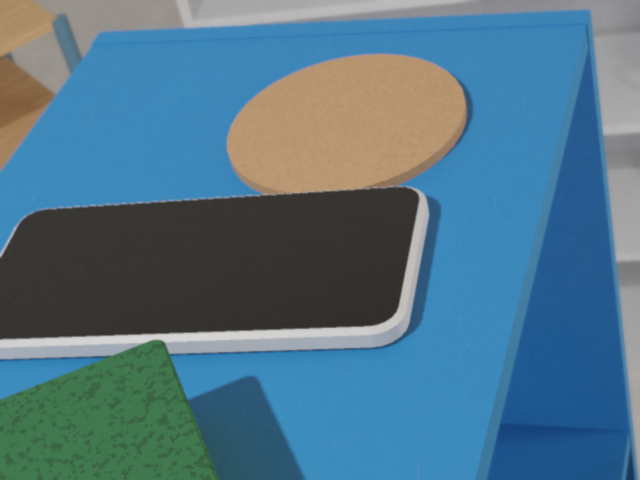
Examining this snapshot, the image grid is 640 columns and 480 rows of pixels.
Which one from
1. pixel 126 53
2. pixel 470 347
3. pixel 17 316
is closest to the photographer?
pixel 470 347

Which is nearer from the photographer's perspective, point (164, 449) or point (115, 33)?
point (164, 449)

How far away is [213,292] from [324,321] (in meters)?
0.042

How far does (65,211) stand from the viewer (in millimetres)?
482

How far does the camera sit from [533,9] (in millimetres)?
2112

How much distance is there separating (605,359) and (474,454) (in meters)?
0.282

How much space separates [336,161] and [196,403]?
0.115 metres

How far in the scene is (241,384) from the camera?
15.95 inches

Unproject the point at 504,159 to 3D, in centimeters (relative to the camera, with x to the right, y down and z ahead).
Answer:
(6.3, -2.7, 46.5)

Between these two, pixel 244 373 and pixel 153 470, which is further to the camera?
pixel 244 373

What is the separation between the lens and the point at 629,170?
2206 millimetres

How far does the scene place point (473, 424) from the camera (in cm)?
37.3

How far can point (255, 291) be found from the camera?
0.424 m

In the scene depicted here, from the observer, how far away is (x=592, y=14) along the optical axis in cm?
210.1

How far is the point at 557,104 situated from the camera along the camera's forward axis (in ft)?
1.587

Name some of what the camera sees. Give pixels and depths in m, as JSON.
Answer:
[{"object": "phone", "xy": [214, 274], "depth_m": 0.436}]

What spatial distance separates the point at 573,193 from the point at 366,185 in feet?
0.473

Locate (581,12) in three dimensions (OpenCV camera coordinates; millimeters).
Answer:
(101, -88, 528)
